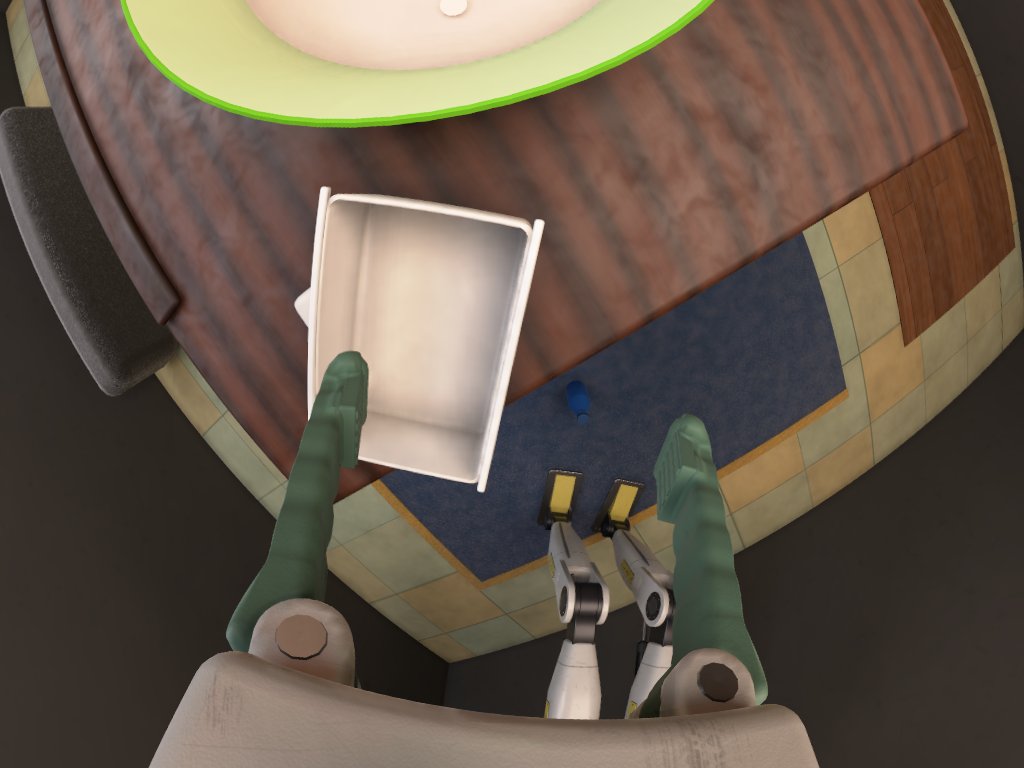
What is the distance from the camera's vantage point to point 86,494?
0.77 metres

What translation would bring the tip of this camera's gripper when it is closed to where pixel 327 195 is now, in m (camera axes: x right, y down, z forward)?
(-0.123, -0.136, 0.069)

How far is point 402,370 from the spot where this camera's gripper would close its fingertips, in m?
0.23

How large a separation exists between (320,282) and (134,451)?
4.353 ft

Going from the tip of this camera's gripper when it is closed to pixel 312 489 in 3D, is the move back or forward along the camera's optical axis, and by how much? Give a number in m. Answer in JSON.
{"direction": "back", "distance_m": 0.079}

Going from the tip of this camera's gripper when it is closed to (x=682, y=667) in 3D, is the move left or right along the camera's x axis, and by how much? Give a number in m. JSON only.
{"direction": "right", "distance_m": 0.030}

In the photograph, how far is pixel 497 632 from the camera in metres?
1.65

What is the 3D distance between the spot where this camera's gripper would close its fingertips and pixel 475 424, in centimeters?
22.6

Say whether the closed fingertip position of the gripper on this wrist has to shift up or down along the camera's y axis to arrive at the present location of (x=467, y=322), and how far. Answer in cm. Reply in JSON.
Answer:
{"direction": "up", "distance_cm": 6.5}

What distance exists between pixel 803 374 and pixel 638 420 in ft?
1.82

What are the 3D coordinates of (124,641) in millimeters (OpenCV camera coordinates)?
(-1027, 682, 662)

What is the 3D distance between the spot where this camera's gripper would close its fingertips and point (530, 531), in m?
1.29

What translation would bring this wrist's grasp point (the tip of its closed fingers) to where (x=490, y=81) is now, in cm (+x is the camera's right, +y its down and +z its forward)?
(-1.7, -21.1, 5.7)

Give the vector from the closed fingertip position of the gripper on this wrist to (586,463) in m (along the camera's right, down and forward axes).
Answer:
(0.219, 0.223, 1.079)

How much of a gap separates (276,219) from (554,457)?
1037mm

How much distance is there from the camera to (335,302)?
11.97 inches

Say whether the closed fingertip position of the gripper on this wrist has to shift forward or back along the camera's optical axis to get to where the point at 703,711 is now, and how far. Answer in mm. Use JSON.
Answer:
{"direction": "back", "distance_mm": 120}

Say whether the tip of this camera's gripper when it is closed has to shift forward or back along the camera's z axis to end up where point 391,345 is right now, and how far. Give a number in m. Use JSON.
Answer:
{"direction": "forward", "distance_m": 0.192}

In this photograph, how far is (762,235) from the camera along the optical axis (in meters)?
0.34

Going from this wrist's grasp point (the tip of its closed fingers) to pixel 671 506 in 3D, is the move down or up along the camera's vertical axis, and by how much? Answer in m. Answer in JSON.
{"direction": "down", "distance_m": 0.031}
